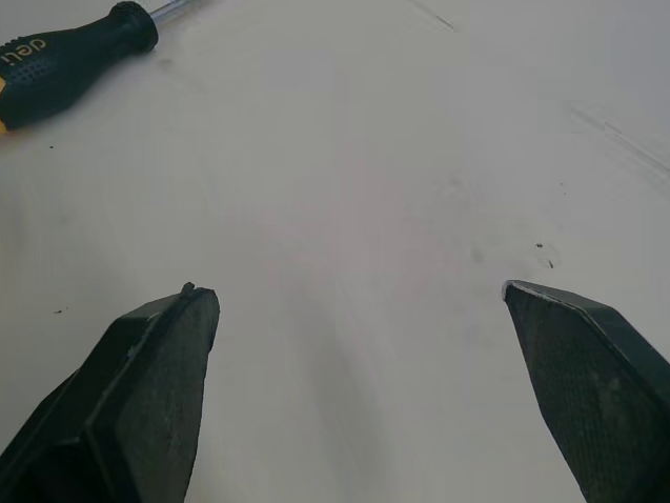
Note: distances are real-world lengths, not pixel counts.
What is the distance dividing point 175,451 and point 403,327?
4.26 inches

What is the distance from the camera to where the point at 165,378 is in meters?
0.07

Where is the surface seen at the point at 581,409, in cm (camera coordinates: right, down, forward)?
(4.2, 2.7, 7.0)

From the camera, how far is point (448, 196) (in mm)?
196

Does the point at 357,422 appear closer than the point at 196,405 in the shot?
No

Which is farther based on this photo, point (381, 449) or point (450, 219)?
point (450, 219)

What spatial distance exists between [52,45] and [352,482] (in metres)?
0.21

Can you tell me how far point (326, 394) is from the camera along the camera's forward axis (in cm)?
15.0

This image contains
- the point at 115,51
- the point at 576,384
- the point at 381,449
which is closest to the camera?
the point at 576,384

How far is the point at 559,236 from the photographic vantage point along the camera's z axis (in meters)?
0.20

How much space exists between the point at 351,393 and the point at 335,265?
5.1 cm

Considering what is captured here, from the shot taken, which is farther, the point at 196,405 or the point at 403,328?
the point at 403,328

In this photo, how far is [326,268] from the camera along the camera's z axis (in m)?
0.17

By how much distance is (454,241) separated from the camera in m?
0.19

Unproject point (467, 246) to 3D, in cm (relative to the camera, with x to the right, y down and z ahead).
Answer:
(6.0, -0.2, 18.6)

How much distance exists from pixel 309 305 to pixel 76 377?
107mm

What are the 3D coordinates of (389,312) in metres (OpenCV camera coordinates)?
(0.022, 0.025, 0.167)

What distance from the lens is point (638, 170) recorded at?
0.736ft

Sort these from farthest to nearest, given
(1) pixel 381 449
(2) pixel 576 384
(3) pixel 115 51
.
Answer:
(3) pixel 115 51 → (1) pixel 381 449 → (2) pixel 576 384

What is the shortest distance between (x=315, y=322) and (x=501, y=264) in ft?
0.29

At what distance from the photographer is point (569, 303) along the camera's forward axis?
0.246 ft

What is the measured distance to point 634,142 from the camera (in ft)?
0.76

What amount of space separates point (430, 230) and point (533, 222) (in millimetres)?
54
